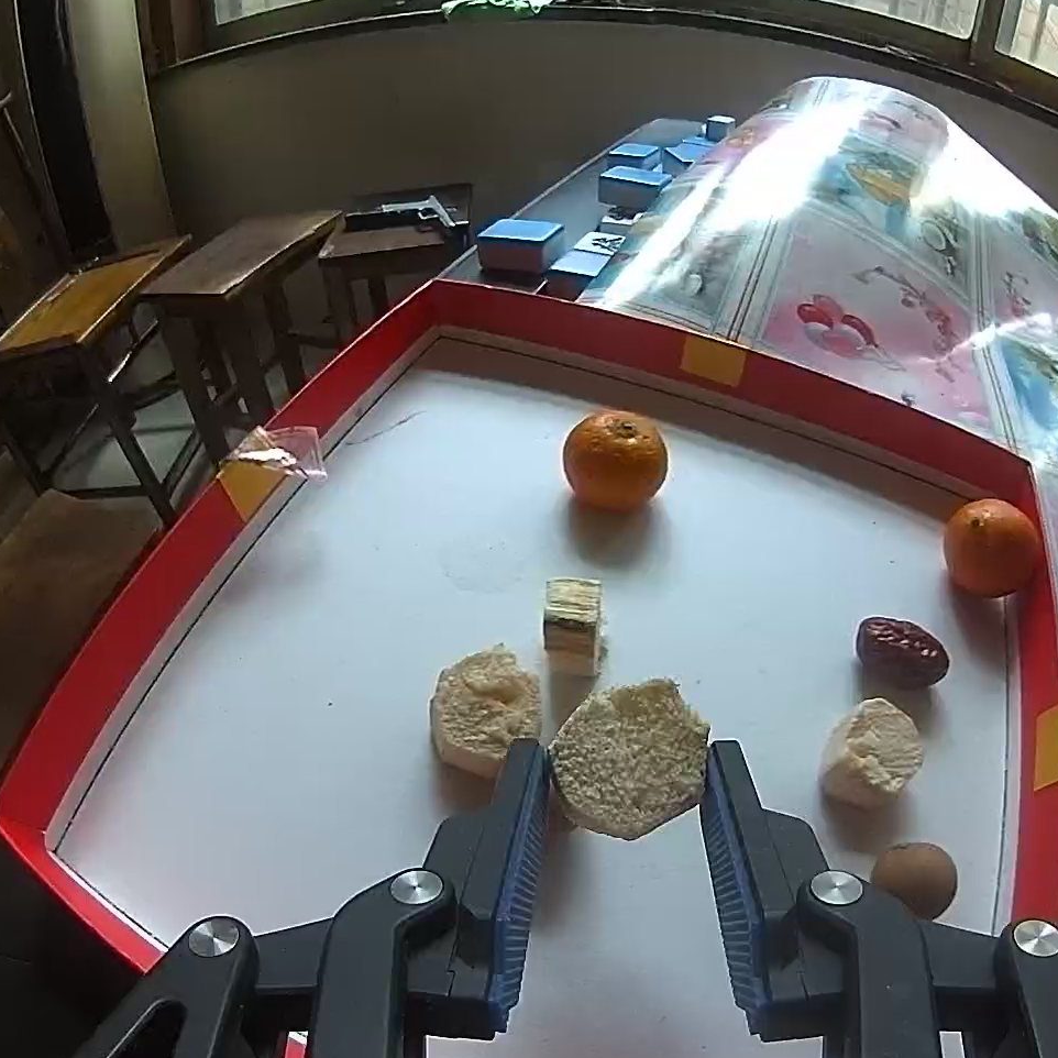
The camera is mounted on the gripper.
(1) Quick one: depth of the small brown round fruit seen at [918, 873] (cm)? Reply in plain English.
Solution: The camera sees the small brown round fruit seen at [918, 873] at a depth of 14.1 cm.
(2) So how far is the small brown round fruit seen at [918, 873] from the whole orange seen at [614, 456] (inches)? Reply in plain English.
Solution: Measured in 3D, the distance from the small brown round fruit seen at [918, 873] to the whole orange seen at [614, 456] is 5.7 in.
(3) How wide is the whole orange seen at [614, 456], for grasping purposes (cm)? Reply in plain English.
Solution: For the whole orange seen at [614, 456], the width is 3.2 cm.
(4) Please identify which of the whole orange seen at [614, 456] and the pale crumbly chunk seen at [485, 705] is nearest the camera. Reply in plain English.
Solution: Measured from the camera, the closer of the whole orange seen at [614, 456] and the pale crumbly chunk seen at [485, 705] is the pale crumbly chunk.
